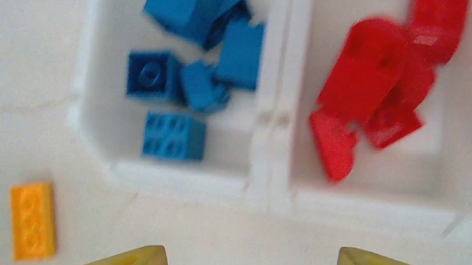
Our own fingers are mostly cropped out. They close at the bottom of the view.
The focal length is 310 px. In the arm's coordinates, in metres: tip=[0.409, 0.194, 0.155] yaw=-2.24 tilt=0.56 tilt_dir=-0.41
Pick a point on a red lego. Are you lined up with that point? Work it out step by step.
Red lego: at (439, 4)
Where the gripper would land: (276, 216)
Error right in the image: about 0.103 m
Error up in the image: about 0.135 m
Image right, in the arm's axes = (cos(yaw), sin(yaw)) = (cos(-2.24), sin(-2.24)) = (-0.620, -0.784)
Image up, in the arm's axes = (-sin(yaw), cos(yaw)) = (0.784, -0.620)
Move = error right * image right + error up * image up = 0.103 * (-0.620, -0.784) + 0.135 * (0.784, -0.620) = (0.042, -0.164) m
New position = tip + move = (0.409, 0.194) + (0.042, -0.164) = (0.451, 0.030) m
Distance to move = sqrt(0.042^2 + (-0.164)^2) = 0.169 m
Lined up (within 0.02 m)? 0.169 >= 0.02, so no
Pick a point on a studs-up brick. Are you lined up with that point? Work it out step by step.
Studs-up brick: at (174, 136)
Where the gripper would land: (276, 216)
Error right in the image: about -0.068 m
Error up in the image: about 0.051 m
Image right, in the arm's axes = (cos(yaw), sin(yaw)) = (cos(-2.24), sin(-2.24)) = (-0.620, -0.784)
Image up, in the arm's axes = (-sin(yaw), cos(yaw)) = (0.784, -0.620)
Move = error right * image right + error up * image up = -0.068 * (-0.620, -0.784) + 0.051 * (0.784, -0.620) = (0.082, 0.022) m
New position = tip + move = (0.409, 0.194) + (0.082, 0.022) = (0.491, 0.216) m
Distance to move = sqrt(0.082^2 + 0.022^2) = 0.085 m
Lined up (within 0.02 m)? 0.085 >= 0.02, so no
